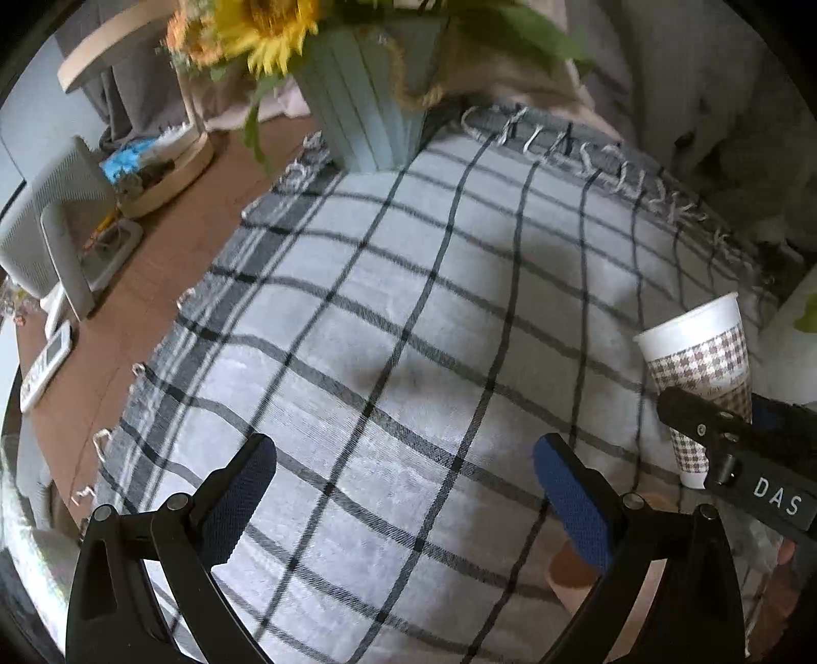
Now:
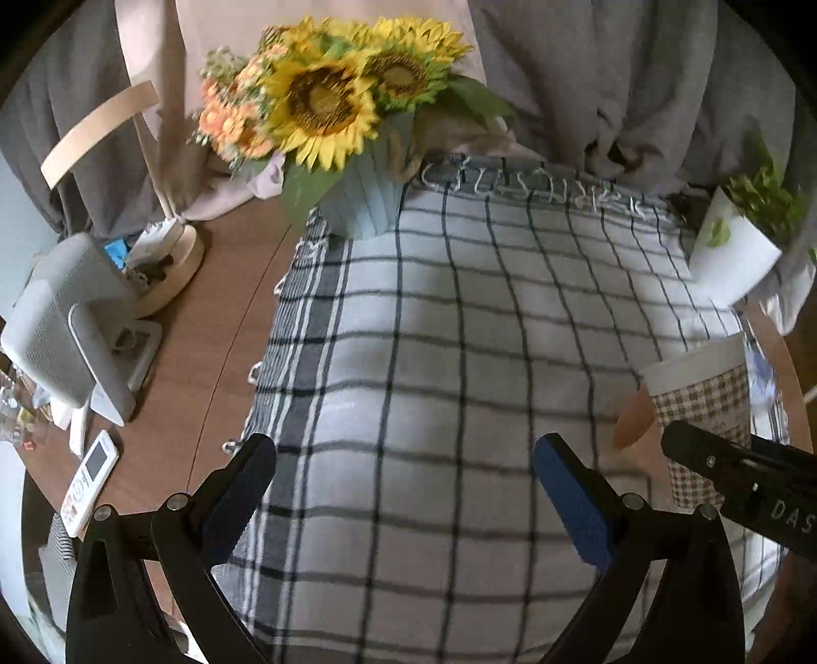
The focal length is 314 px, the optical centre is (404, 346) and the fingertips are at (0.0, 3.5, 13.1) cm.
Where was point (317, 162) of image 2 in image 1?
[262, 64]
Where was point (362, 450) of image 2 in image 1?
[234, 424]
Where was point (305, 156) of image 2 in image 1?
[255, 60]
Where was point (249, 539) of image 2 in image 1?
[124, 468]
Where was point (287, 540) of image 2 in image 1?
[146, 483]
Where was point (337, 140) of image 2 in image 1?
[285, 37]
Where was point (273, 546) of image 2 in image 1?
[135, 483]
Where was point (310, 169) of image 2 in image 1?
[258, 74]
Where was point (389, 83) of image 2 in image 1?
out of view
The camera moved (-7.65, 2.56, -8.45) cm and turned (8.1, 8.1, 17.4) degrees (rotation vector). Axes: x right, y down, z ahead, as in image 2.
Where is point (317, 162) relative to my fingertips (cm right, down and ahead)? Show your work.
In image 1: (262, 64)
Lens distortion: too large to triangulate
Estimated depth ~ 20.8 cm
Right of the camera ~ -6.8 cm
Down from the camera ~ -14.4 cm
From the fingertips = (right, down, depth) - fingertips = (-6.8, -14.4, 20.8) - (0.0, 3.5, 13.1) = (-6.8, -17.9, 7.7) cm
If I closed now, would that point be between the fingertips? no
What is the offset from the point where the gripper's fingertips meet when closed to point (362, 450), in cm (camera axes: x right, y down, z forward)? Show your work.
In image 1: (234, 424)
Lens distortion: too large to triangulate
Estimated depth ~ 23.3 cm
Right of the camera ~ -3.2 cm
Down from the camera ~ 8.1 cm
From the fingertips = (right, down, depth) - fingertips = (-3.2, 8.1, 23.3) - (0.0, 3.5, 13.1) = (-3.2, 4.6, 10.2) cm
If I closed now, would that point be between the fingertips? no
